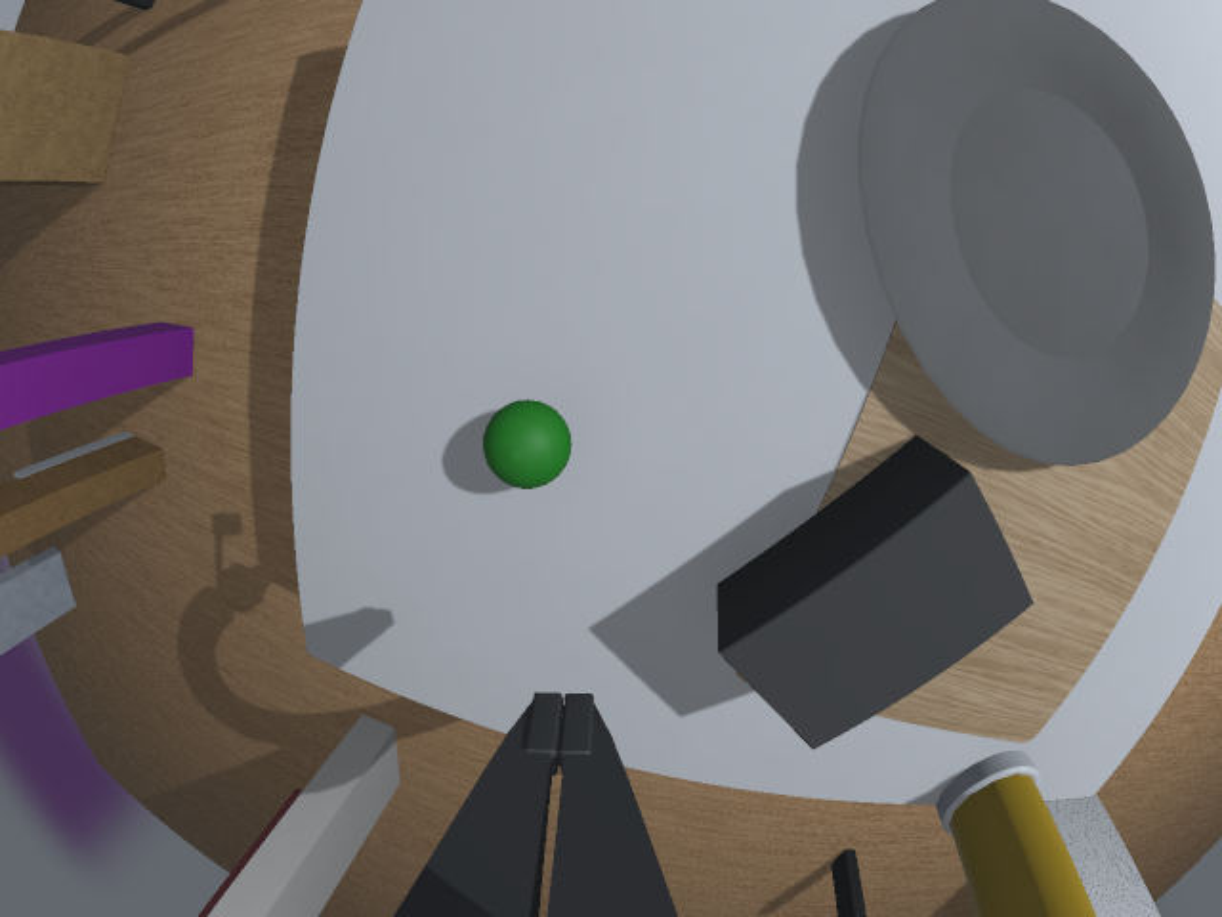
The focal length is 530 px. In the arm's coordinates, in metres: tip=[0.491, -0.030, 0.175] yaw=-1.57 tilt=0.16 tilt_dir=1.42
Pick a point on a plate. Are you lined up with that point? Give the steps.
Plate: at (1035, 226)
Where the gripper would land: (625, 528)
Gap right in the image ~ 0.213 m
Gap up in the image ~ 0.176 m
Image right, in the arm's axes = (cos(yaw), sin(yaw)) = (cos(-1.57), sin(-1.57)) = (0.001, -1.000)
Image up, in the arm's axes = (-sin(yaw), cos(yaw)) = (1.000, 0.001)
Move = gap right * image right + gap up * image up = 0.213 * (0.001, -1.000) + 0.176 * (1.000, 0.001) = (0.176, -0.213) m
New position = tip + move = (0.491, -0.030) + (0.176, -0.213) = (0.667, -0.243) m
Distance to move = sqrt(0.176**2 + (-0.213)**2) = 0.276 m
Lined up (within 0.02 m)? 0.276 >= 0.02, so no
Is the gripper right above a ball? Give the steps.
Ball: at (527, 444)
Where the gripper would land: (625, 528)
Gap right in the image ~ -0.039 m
Gap up in the image ~ 0.055 m
Image right, in the arm's axes = (cos(yaw), sin(yaw)) = (cos(-1.57), sin(-1.57)) = (0.001, -1.000)
Image up, in the arm's axes = (-sin(yaw), cos(yaw)) = (1.000, 0.001)
Move = gap right * image right + gap up * image up = -0.039 * (0.001, -1.000) + 0.055 * (1.000, 0.001) = (0.055, 0.039) m
New position = tip + move = (0.491, -0.030) + (0.055, 0.039) = (0.546, 0.009) m
Distance to move = sqrt(0.055**2 + 0.039**2) = 0.067 m
Lined up (within 0.02 m)? 0.067 >= 0.02, so no
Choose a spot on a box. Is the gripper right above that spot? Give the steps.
Box: at (871, 595)
Where the gripper would land: (625, 528)
Gap right in the image ~ 0.114 m
Gap up in the image ~ 0.004 m
Image right, in the arm's axes = (cos(yaw), sin(yaw)) = (cos(-1.57), sin(-1.57)) = (0.001, -1.000)
Image up, in the arm's axes = (-sin(yaw), cos(yaw)) = (1.000, 0.001)
Move = gap right * image right + gap up * image up = 0.114 * (0.001, -1.000) + 0.004 * (1.000, 0.001) = (0.004, -0.114) m
New position = tip + move = (0.491, -0.030) + (0.004, -0.114) = (0.495, -0.144) m
Distance to move = sqrt(0.004**2 + (-0.114)**2) = 0.114 m
Lined up (within 0.02 m)? 0.114 >= 0.02, so no
